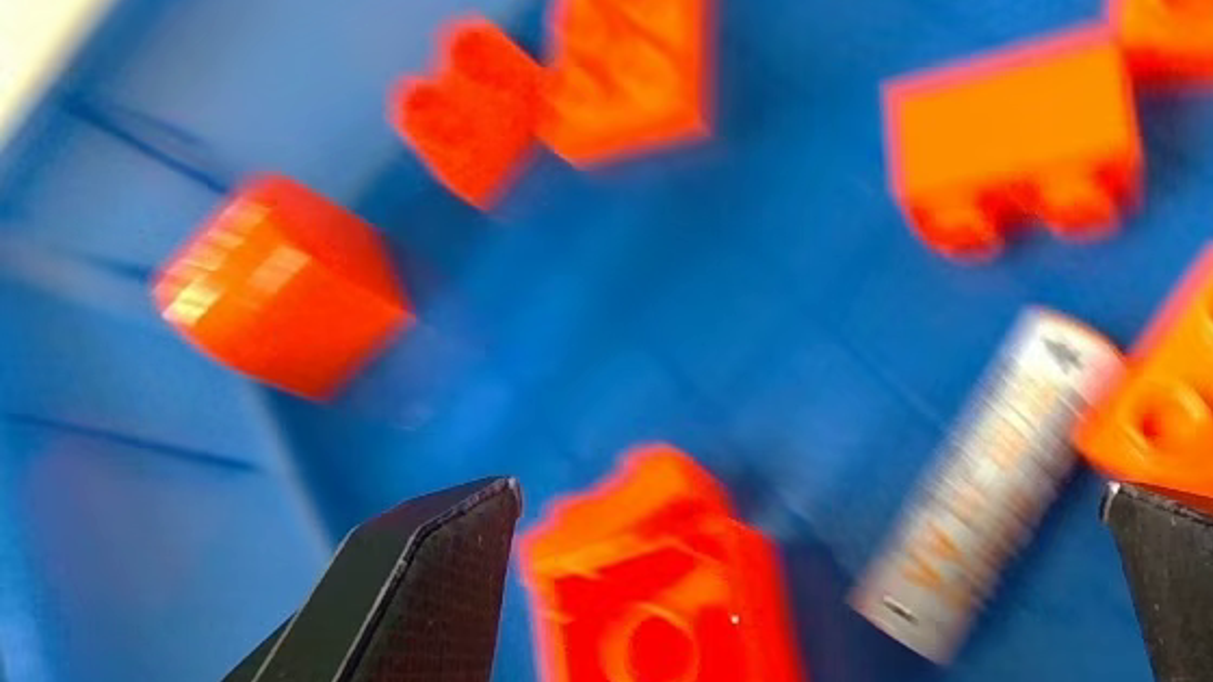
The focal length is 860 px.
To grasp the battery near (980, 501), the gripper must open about 0.6 inches.
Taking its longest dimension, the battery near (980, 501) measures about 1.8 inches.
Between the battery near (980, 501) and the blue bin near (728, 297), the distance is 2.3 inches.
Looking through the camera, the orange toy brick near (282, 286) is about 6.4 inches away.
